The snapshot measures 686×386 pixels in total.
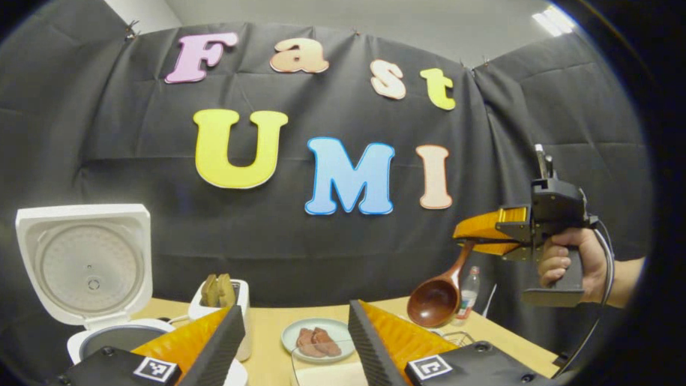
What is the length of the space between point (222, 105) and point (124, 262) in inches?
28.49

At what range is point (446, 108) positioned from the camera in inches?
41.83

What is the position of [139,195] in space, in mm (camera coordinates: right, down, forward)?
(-719, 0, 629)

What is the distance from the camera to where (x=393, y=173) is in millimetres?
962

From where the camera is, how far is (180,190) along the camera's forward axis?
69.6 centimetres

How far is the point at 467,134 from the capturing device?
42.90 inches

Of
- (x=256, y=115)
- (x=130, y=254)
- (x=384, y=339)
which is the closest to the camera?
(x=384, y=339)

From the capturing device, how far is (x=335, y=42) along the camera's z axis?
911 mm

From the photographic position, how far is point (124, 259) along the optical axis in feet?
0.894

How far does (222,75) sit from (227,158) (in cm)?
41.1

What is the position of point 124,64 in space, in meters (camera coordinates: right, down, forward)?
(-0.935, -0.718, 0.585)

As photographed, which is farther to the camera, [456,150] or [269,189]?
[456,150]

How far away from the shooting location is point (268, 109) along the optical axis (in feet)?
2.695

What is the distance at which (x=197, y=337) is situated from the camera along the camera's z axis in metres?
0.080

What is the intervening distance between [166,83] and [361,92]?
822 millimetres

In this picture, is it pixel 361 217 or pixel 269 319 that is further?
pixel 361 217

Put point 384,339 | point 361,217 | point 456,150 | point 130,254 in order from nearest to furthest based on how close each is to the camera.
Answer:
1. point 384,339
2. point 130,254
3. point 361,217
4. point 456,150

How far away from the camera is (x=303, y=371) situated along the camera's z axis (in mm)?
399

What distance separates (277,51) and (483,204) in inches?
49.62

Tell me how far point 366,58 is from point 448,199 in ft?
2.668

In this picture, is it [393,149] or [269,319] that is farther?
[393,149]

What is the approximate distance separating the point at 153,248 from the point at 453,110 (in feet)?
4.962

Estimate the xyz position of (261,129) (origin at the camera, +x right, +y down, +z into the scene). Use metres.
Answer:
(-0.287, -0.267, 0.803)
